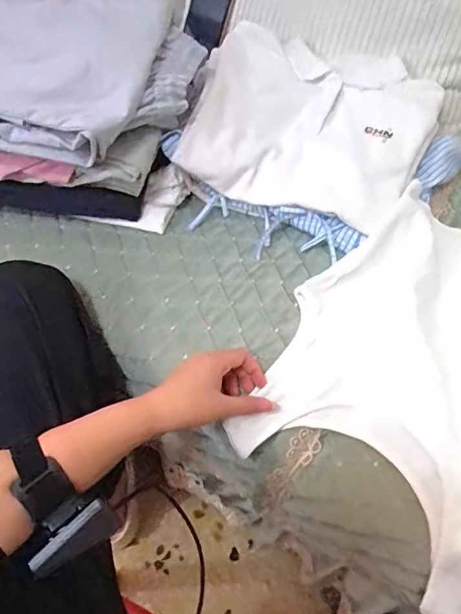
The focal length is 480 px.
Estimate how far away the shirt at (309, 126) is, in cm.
70.1
